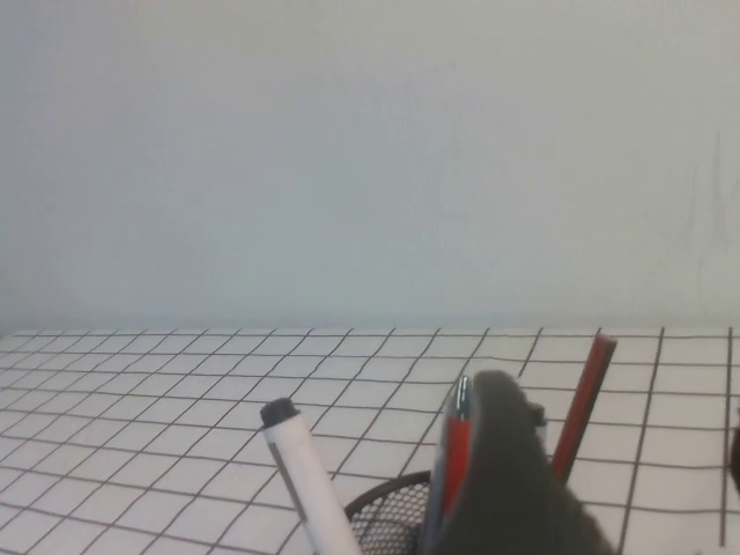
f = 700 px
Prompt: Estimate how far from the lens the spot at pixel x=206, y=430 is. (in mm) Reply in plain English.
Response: Looks like 600 millimetres.

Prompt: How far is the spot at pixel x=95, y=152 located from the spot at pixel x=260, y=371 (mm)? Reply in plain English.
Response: 322 millimetres or so.

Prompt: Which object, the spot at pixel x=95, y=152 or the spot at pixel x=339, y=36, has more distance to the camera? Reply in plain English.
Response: the spot at pixel x=95, y=152

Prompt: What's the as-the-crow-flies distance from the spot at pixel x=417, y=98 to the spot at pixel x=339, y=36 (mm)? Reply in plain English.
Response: approx 85 millimetres

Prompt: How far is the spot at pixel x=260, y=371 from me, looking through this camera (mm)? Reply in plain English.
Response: Depth: 685 millimetres.

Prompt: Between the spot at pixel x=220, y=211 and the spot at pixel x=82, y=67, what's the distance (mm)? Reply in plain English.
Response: The distance is about 205 millimetres.

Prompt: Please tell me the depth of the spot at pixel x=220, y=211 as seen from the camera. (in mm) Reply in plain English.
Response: I'd say 741 millimetres.

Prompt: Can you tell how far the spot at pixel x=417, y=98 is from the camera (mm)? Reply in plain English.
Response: Close to 586 millimetres.

